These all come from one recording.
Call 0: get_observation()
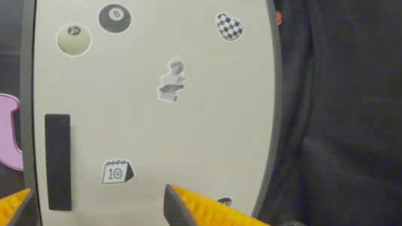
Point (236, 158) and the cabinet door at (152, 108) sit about 0.16 m from each other.
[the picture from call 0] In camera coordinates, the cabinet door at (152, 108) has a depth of 0.32 m.
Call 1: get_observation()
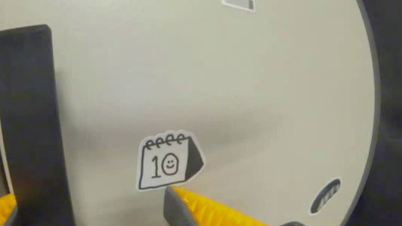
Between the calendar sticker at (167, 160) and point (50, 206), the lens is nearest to point (50, 206).
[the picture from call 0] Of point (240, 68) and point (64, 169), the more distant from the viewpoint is point (240, 68).
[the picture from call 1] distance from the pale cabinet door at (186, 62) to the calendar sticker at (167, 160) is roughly 0.07 m
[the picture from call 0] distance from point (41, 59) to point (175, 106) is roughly 0.19 m
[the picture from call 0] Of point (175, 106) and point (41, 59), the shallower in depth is point (41, 59).
